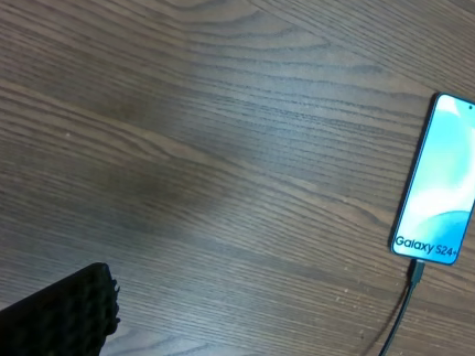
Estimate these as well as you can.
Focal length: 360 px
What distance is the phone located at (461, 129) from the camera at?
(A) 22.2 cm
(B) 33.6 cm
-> (B) 33.6 cm
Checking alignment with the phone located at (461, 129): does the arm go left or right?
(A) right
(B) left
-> (A) right
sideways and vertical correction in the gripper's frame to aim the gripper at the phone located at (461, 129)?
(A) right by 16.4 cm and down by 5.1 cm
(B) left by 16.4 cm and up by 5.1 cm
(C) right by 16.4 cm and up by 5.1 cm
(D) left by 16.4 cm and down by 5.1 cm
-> (A) right by 16.4 cm and down by 5.1 cm
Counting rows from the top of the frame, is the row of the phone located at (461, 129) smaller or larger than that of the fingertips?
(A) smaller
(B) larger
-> (A) smaller
